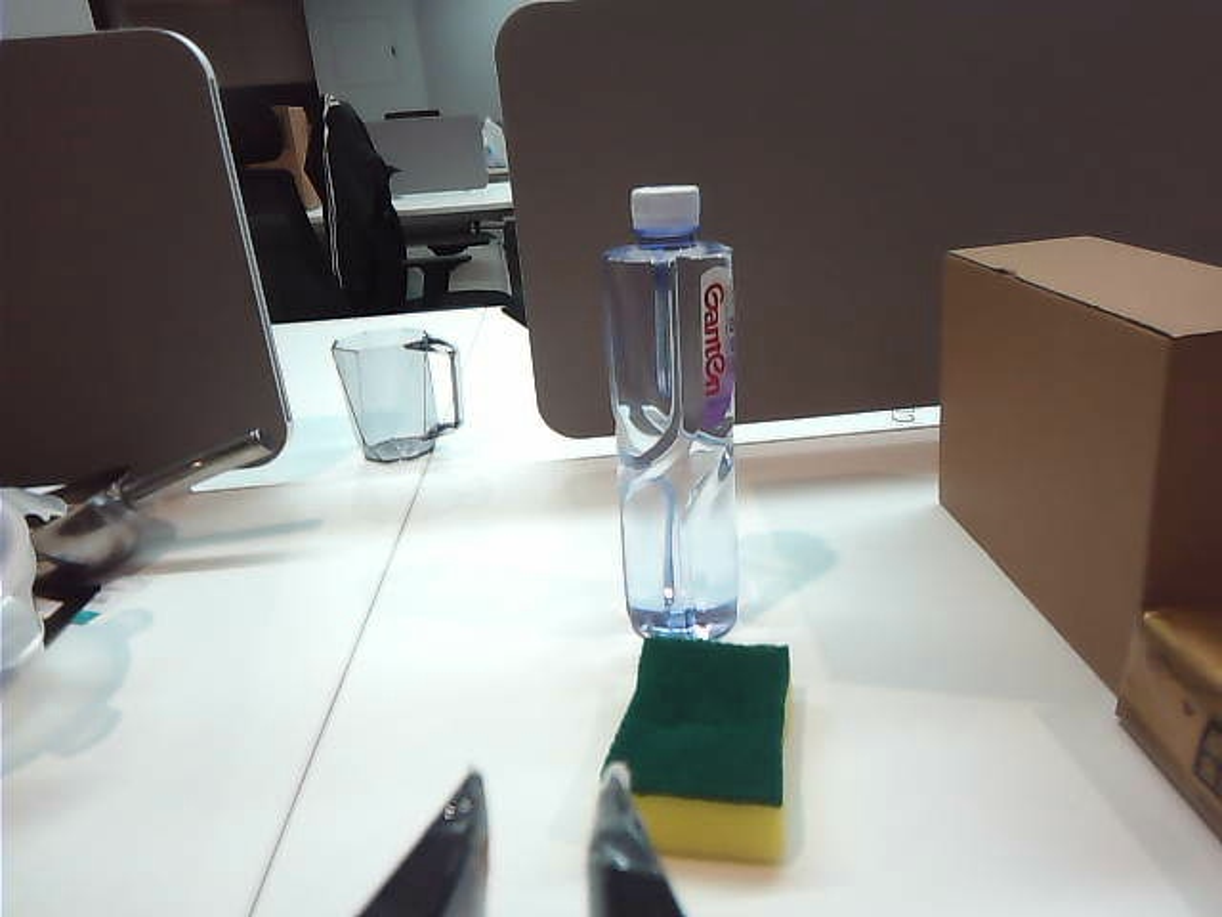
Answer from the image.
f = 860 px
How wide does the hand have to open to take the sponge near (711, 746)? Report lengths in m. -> Roughly 0.069 metres.
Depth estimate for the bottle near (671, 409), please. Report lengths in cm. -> Roughly 41.6 centimetres from the viewpoint.
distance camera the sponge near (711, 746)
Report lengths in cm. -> The depth is 34.8 centimetres.
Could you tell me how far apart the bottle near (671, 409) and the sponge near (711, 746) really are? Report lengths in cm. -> It comes to 15.5 centimetres.
